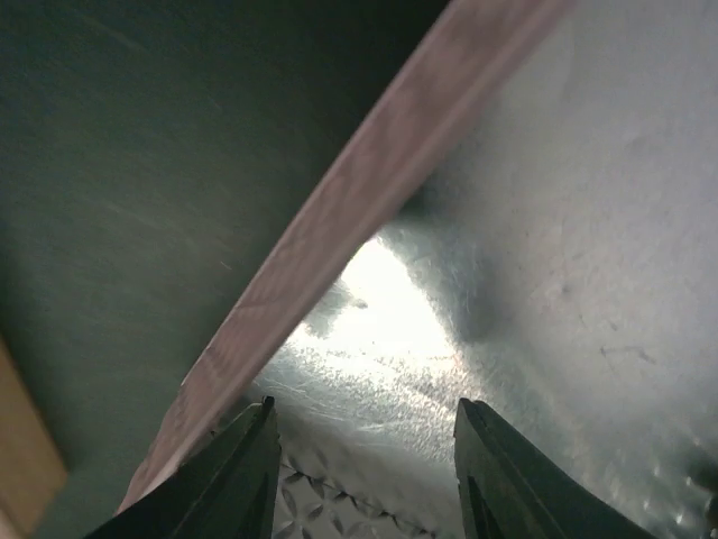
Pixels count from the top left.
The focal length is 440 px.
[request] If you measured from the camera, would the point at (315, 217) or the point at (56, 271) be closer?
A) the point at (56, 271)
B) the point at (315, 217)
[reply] B
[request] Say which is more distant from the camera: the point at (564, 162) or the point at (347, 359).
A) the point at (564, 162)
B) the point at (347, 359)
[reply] B
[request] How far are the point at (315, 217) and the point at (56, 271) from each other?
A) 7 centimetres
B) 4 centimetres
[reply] A
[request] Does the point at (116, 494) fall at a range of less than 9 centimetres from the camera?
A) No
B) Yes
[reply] A
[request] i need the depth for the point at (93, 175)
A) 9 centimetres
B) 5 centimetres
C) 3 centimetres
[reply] A
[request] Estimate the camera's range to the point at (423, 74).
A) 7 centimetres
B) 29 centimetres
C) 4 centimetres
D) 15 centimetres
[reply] A
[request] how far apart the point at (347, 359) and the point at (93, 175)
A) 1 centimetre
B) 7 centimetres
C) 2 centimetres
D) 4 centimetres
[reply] B
